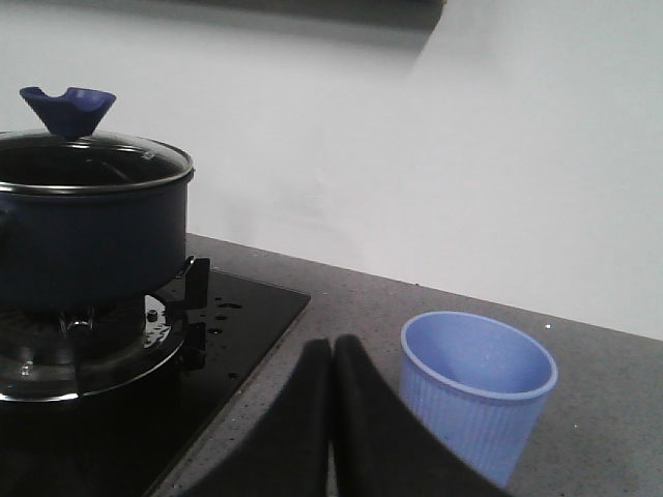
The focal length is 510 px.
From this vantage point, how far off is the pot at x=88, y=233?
It's 0.318 meters away.
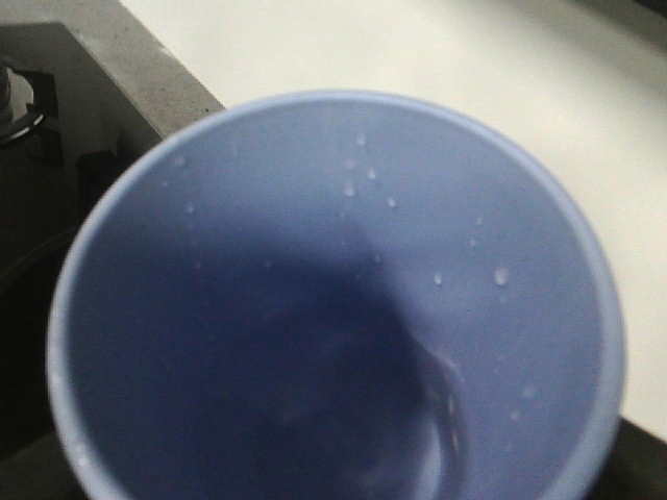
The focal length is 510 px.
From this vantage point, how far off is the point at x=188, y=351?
It's 0.123 meters away.
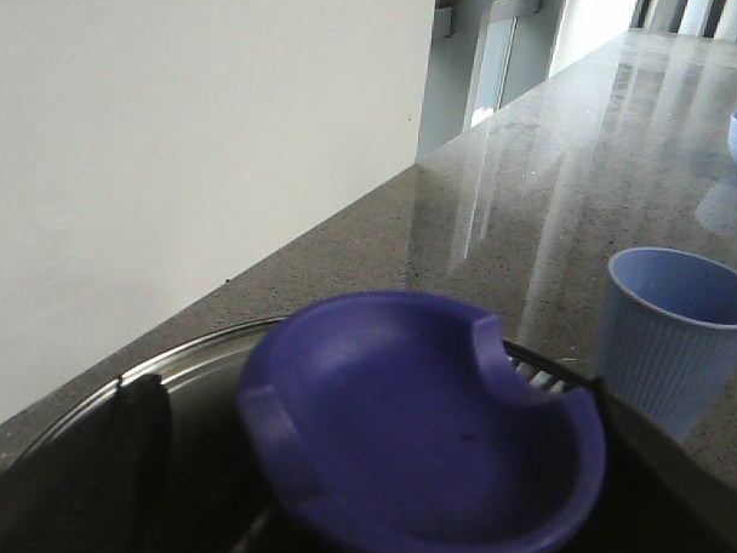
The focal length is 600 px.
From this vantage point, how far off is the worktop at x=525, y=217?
It's 0.640 meters away.
